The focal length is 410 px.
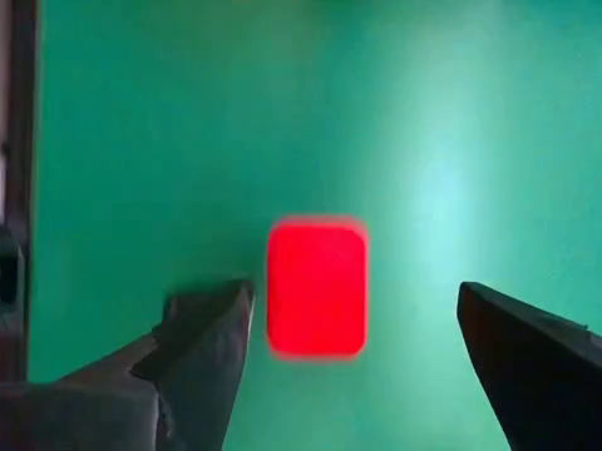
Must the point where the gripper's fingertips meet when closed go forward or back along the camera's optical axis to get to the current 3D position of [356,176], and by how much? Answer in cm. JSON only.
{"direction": "forward", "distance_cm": 16.5}

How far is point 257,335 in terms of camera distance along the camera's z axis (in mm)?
275

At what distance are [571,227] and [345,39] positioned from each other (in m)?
0.198

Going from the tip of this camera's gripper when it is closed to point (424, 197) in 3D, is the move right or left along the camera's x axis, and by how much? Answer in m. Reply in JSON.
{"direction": "right", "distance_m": 0.068}

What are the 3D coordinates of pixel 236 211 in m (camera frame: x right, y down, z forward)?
(-0.043, -0.010, 0.277)

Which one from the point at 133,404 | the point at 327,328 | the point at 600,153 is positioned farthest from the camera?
the point at 600,153

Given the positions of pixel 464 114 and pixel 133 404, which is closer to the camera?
pixel 133 404

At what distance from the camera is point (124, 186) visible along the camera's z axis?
281 millimetres

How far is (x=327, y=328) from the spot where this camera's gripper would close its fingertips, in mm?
84

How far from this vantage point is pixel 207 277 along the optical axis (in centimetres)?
27.7

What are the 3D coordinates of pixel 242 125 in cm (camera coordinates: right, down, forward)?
(-3.9, -6.7, 27.8)

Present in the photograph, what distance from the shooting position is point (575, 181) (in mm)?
265

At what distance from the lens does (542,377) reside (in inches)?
2.80

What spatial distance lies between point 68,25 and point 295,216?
0.205 metres

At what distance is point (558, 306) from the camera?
26.4 cm

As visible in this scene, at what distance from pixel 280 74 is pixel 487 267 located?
7.50 inches

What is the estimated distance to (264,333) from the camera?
27.4 centimetres

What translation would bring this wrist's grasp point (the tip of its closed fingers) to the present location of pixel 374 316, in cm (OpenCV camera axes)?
(3.4, 4.1, 16.2)

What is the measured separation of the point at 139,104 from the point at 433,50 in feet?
0.665

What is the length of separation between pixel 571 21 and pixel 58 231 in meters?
0.377

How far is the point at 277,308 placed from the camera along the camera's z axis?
18.9cm

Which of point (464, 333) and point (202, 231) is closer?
point (464, 333)

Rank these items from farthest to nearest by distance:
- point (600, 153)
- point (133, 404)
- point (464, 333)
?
point (600, 153), point (464, 333), point (133, 404)

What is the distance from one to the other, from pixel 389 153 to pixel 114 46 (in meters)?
0.202

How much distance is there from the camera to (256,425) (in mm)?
273

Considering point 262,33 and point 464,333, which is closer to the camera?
point 464,333

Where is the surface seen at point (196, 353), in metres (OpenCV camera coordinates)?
(-0.018, 0.022, 0.070)
